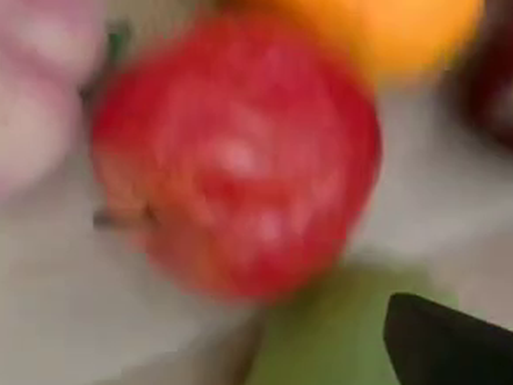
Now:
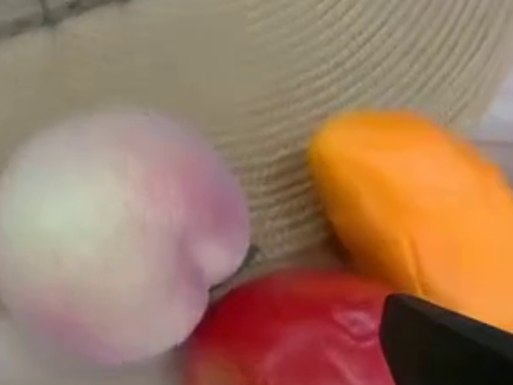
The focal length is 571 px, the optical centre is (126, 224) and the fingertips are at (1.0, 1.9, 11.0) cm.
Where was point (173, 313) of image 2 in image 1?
[27, 115]
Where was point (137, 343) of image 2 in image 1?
[11, 165]
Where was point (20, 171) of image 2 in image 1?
out of view
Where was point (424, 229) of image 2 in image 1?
out of view
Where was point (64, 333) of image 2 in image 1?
out of view
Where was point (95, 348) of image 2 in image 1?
out of view
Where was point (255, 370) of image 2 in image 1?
[150, 151]
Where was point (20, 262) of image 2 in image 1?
out of view
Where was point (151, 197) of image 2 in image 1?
out of view
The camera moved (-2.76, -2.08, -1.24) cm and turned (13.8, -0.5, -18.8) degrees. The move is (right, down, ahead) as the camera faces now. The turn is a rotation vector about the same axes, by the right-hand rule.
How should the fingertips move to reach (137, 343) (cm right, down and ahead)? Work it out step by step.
Same point in image 1: (11, 165)
Lens distortion: small
Without the rotation = (11, 165) rotated by (-13.8, 0.5, 18.8) degrees = (19, 268)
Parallax in x = 19 − 137 = -118 px
Pixels from centre = 19 − 126 = -107 px
Depth = (focal length × move right − pixels from centre × move ahead) ÷ parallax = (571 × (-2.76) − (-107) × (-1.24)) ÷ (-118) = (-1575.96 − 132.68) ÷ (-118) = -1708.64 ÷ (-118) = 14.5 cm
Right of the camera = (x − centre x) × depth ÷ focal length = (137 − 126) × 14.5 ÷ 571 = 0.3 cm
Down from the camera = (y − centre y) × depth ÷ focal length = (343 − 224) × 14.5 ÷ 571 = 3.0 cm
From the fingertips = (right, down, depth) − fingertips = (0.3, 3.0, 14.5) − (1.0, 1.9, 11.0) = (-0.7, 1.1, 3.5) cm
Is that point where the fingertips would close? no
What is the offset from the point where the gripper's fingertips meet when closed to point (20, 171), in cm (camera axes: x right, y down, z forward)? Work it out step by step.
Same point in image 1: out of view, so can't triangulate
Depth ≈ 15.2 cm
Right of the camera = (x − centre x) × depth ÷ focal length = (20 − 126) × 15.2 ÷ 571 = -2.8 cm
Down from the camera = (y − centre y) × depth ÷ focal length = (171 − 224) × 15.2 ÷ 571 = -1.4 cm
From the fingertips = (right, down, depth) − fingertips = (-2.8, -1.4, 15.2) − (1.0, 1.9, 11.0) = (-3.8, -3.3, 4.2) cm
Is that point where the fingertips would close? no
